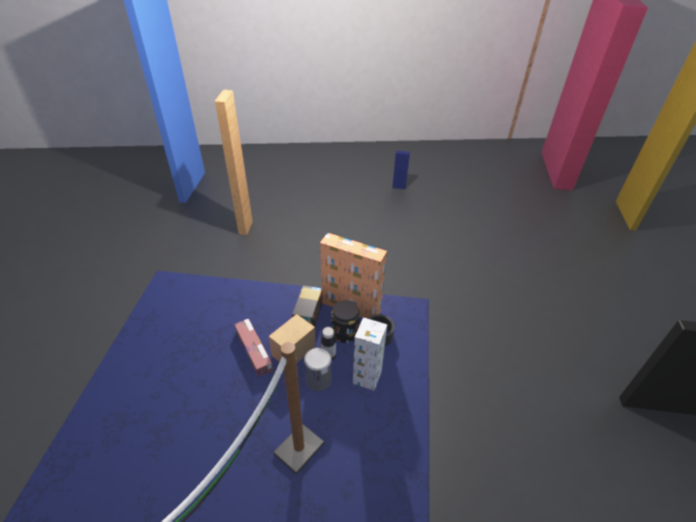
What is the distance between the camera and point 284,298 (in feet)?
5.189

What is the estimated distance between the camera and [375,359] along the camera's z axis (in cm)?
123.2

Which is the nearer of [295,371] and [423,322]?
[295,371]

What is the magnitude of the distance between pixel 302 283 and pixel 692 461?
2.181m

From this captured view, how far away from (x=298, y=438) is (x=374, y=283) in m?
0.491

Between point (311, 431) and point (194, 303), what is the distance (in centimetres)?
61.8

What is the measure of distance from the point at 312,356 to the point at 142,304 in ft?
2.145

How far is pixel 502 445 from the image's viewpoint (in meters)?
2.194

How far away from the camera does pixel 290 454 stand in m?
1.176

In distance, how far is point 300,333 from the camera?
1.355 meters

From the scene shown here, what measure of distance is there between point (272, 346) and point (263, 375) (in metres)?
0.087

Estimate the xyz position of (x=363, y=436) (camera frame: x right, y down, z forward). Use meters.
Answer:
(0.040, 0.460, 1.230)

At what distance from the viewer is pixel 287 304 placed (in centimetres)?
156.5

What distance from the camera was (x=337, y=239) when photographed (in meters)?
1.398

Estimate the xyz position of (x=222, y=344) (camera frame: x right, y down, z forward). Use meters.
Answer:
(-0.386, 0.258, 1.437)

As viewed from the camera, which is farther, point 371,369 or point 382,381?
point 382,381

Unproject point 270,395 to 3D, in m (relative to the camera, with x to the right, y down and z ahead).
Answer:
(-0.154, 0.266, 0.928)

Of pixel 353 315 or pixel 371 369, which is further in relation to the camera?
pixel 353 315

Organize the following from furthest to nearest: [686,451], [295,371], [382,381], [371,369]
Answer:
[686,451] > [382,381] > [371,369] > [295,371]

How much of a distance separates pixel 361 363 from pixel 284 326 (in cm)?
26.2

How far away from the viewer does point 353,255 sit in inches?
53.60

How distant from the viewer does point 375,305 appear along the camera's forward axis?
4.795 feet

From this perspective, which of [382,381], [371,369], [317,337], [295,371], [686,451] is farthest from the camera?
[686,451]
